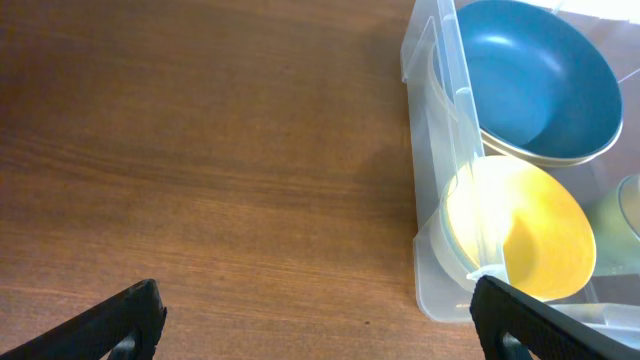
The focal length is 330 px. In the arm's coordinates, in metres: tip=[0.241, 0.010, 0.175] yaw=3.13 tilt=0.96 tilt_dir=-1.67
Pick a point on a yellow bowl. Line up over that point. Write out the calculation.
Yellow bowl: at (532, 218)
Where the gripper would land: (287, 334)
Gap right in the image ≈ 0.216 m
Gap up in the image ≈ 0.099 m
Image right, in the arm's axes = (cos(yaw), sin(yaw)) = (cos(3.13), sin(3.13)) = (-1.000, 0.012)
Image up, in the arm's axes = (-sin(yaw), cos(yaw)) = (-0.012, -1.000)
Move = gap right × image right + gap up × image up = 0.216 × (-1.000, 0.012) + 0.099 × (-0.012, -1.000) = (-0.217, -0.096) m
New position = tip + move = (0.241, 0.010) + (-0.217, -0.096) = (0.024, -0.086) m
Length of the move = √((-0.217)² + (-0.096)²) = 0.237 m
Lined up before the move (within 0.02 m)? 0.237 ≥ 0.02, so no
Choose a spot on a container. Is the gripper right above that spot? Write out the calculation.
Container: at (587, 183)
Where the gripper would land: (287, 334)
Gap right in the image ≈ 0.338 m
Gap up in the image ≈ 0.165 m
Image right, in the arm's axes = (cos(yaw), sin(yaw)) = (cos(3.13), sin(3.13)) = (-1.000, 0.012)
Image up, in the arm's axes = (-sin(yaw), cos(yaw)) = (-0.012, -1.000)
Move = gap right × image right + gap up × image up = 0.338 × (-1.000, 0.012) + 0.165 × (-0.012, -1.000) = (-0.340, -0.161) m
New position = tip + move = (0.241, 0.010) + (-0.340, -0.161) = (-0.099, -0.151) m
Length of the move = √((-0.340)² + (-0.161)²) = 0.376 m
Lined up (within 0.02 m)? 0.376 ≥ 0.02, so no
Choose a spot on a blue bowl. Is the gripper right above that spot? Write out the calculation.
Blue bowl: at (547, 98)
Where the gripper would land: (287, 334)
Gap right in the image ≈ 0.290 m
Gap up in the image ≈ 0.256 m
Image right, in the arm's axes = (cos(yaw), sin(yaw)) = (cos(3.13), sin(3.13)) = (-1.000, 0.012)
Image up, in the arm's axes = (-sin(yaw), cos(yaw)) = (-0.012, -1.000)
Move = gap right × image right + gap up × image up = 0.290 × (-1.000, 0.012) + 0.256 × (-0.012, -1.000) = (-0.293, -0.253) m
New position = tip + move = (0.241, 0.010) + (-0.293, -0.253) = (-0.052, -0.243) m
Length of the move = √((-0.293)² + (-0.253)²) = 0.387 m
Lined up (within 0.02 m)? 0.387 ≥ 0.02, so no
